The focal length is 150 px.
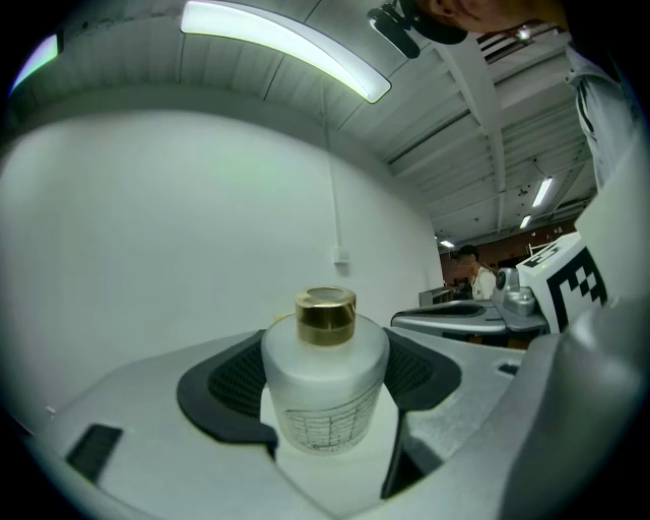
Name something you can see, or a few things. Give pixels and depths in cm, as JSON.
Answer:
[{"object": "bottle", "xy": [326, 391], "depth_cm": 5.5}, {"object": "gold cap", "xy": [326, 313], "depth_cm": 6.2}]

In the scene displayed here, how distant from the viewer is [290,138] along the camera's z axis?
2.874ft

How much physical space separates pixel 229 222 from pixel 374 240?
96.6 centimetres

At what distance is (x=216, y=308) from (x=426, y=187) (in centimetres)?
307.9

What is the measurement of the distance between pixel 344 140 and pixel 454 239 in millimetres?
6354

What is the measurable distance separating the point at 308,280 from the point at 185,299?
0.540 metres

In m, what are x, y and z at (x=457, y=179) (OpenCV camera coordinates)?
(2.218, -1.350, 1.934)

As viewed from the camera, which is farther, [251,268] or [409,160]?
[409,160]

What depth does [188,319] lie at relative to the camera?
1.440ft

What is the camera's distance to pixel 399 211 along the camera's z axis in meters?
1.539

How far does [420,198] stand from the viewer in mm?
2153

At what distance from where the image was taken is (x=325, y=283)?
815mm

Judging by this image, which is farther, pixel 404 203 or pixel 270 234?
pixel 404 203

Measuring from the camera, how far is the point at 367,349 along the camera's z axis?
6.6 cm

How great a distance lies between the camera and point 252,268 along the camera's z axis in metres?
0.618

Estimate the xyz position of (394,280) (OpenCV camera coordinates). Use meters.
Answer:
(0.575, 0.181, 1.211)

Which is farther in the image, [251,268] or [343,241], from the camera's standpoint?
[343,241]

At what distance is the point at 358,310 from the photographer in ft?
3.004
